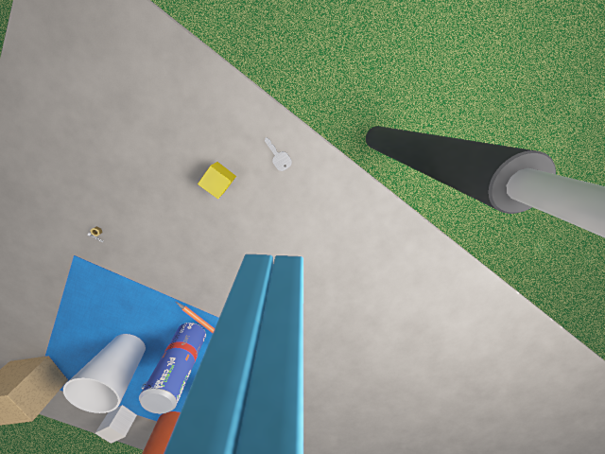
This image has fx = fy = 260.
What's the distance from my viewpoint to the nut @ (95, 233)? Report lengths in cm.
Roughly 40.5 centimeters.
distance from camera to the block @ (216, 180)? Report lengths in cm.
Depth: 34.3 centimeters.
is the pen @ (196, 317) nearer to camera compared to the key @ (279, 157)
Write 1 for yes and 0 for no.
0
How far is the cup @ (107, 372) from where the picture was taken? Report lengths in cm.
I'd say 41.7 centimeters.
From this vantage point, how far off is the can @ (173, 369)? Report lengths in cm.
The camera is 39.3 centimeters from the can @ (173, 369).
Checking: how far is the box @ (27, 388) from my camera right now? Report lengths in cm.
I'd estimate 47.3 centimeters.
